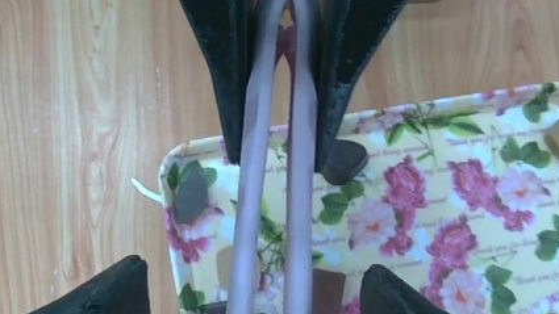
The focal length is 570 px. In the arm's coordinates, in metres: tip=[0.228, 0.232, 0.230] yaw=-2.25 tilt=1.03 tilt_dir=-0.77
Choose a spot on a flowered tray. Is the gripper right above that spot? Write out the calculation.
Flowered tray: at (488, 218)
Spot straight below the gripper: (253, 273)
Gap right in the image ≈ 0.179 m
Gap up in the image ≈ 0.041 m
Image right, in the arm's axes = (cos(yaw), sin(yaw)) = (cos(-2.25), sin(-2.25)) = (-0.628, -0.778)
Image up, in the arm's axes = (-sin(yaw), cos(yaw)) = (0.778, -0.628)
Move = gap right × image right + gap up × image up = 0.179 × (-0.628, -0.778) + 0.041 × (0.778, -0.628) = (-0.081, -0.165) m
Goal = tip + move = (0.228, 0.232) + (-0.081, -0.165) = (0.147, 0.067) m
Distance to move = √((-0.081)² + (-0.165)²) = 0.184 m
Lined up (within 0.02 m)? 0.184 ≥ 0.02, so no
